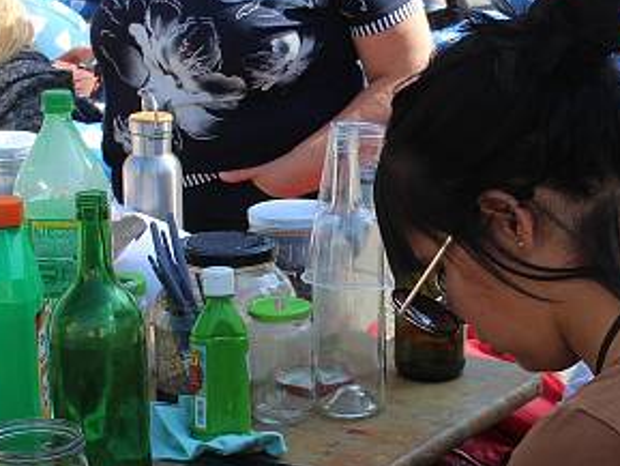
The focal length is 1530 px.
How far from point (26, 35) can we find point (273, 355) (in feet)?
4.64

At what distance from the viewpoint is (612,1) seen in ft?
4.74

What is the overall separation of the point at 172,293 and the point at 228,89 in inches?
36.8

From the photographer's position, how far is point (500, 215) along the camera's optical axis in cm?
143

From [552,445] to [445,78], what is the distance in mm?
377

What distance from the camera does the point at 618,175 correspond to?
1435 millimetres

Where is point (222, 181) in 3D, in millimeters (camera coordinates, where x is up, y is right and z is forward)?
(103, -175, 3083)

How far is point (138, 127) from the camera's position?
2.42 meters

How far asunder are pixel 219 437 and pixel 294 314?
21 cm

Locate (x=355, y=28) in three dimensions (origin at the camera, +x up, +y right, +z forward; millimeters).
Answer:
(400, 89, 3001)

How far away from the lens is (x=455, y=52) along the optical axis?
1475 mm

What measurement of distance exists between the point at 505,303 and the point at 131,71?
176 cm

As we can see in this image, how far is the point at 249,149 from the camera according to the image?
305cm

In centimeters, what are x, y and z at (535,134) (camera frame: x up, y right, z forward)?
(9, 21, 141)

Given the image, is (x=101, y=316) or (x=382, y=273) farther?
(x=382, y=273)

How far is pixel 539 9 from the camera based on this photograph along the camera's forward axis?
4.77 ft

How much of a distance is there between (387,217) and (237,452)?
1.93 feet

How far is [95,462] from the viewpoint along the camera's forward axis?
1798mm

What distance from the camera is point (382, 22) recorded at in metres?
2.98

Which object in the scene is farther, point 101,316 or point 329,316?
point 329,316
